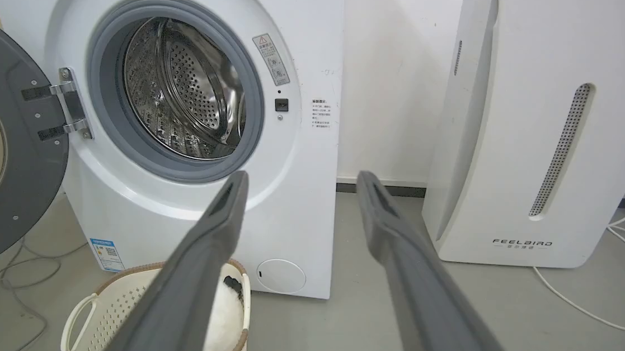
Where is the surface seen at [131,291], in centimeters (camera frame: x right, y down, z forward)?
(-37.9, 24.4, 56.0)

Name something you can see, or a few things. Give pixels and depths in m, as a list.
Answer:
- FEELBIRD appliance (527, 132): 0.556 m

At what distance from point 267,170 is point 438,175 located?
511mm

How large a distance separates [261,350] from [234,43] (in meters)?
0.588

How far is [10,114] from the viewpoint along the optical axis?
0.405 m

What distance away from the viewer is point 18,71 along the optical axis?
0.398 meters

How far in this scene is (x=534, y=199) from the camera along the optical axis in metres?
0.632

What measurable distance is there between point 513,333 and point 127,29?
3.183 feet

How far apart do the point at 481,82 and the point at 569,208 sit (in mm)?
360

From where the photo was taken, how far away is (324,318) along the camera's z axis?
0.638m

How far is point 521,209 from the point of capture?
65.1cm

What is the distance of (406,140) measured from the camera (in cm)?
95.5

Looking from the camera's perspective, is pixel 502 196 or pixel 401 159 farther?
pixel 401 159

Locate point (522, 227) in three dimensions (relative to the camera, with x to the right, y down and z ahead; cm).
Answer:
(50.3, 12.4, 67.9)

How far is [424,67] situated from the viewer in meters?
0.839

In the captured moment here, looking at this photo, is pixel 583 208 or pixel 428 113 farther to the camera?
pixel 428 113

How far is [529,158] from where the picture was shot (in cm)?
58.3

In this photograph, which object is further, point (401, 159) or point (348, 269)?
point (401, 159)
